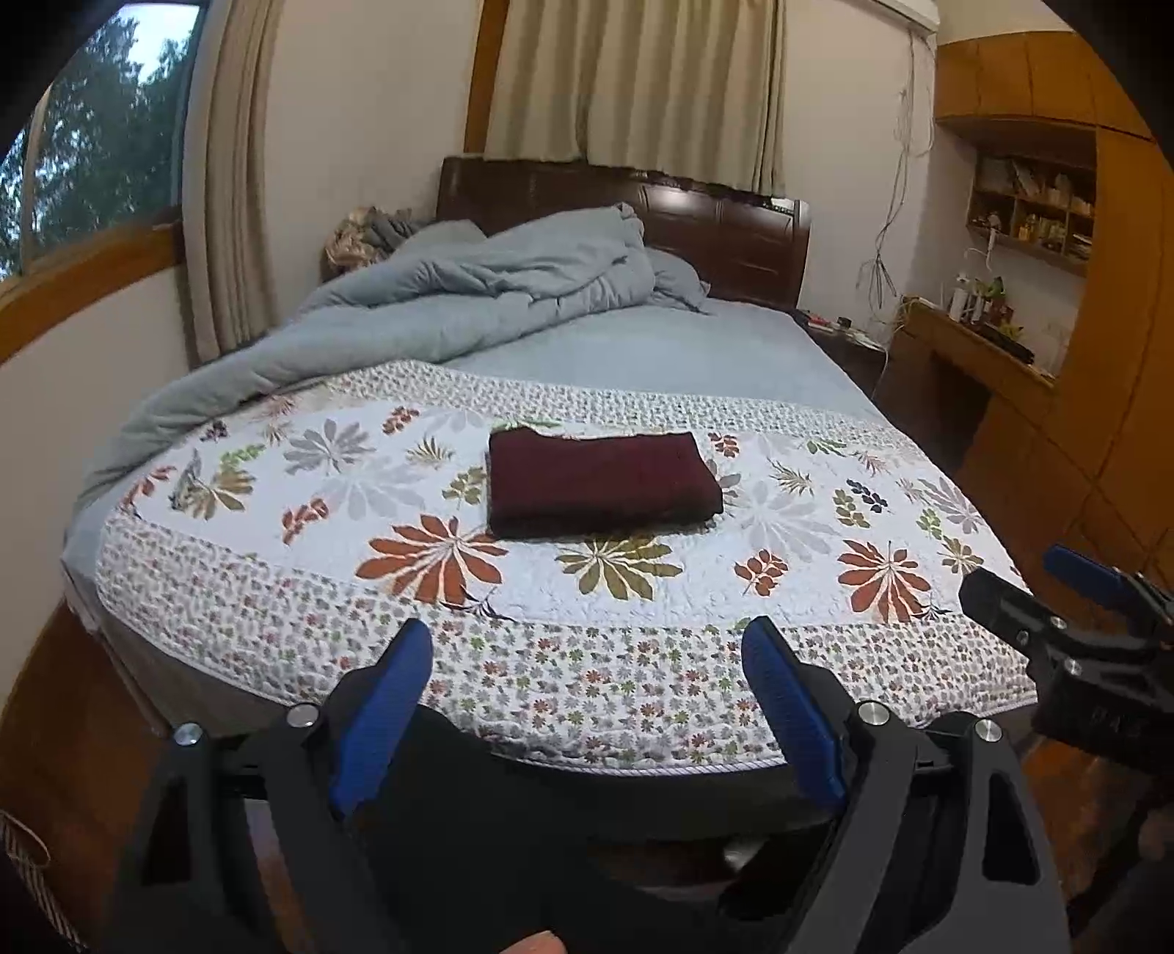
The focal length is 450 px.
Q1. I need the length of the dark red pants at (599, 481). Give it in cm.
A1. Roughly 33.0 centimetres.

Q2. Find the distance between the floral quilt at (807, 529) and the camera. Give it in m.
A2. Maybe 0.636 metres.

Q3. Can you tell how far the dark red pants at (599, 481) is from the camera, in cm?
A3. 62.5 centimetres from the camera.

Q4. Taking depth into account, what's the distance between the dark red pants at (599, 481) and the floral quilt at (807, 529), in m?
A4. Close to 0.331 metres.

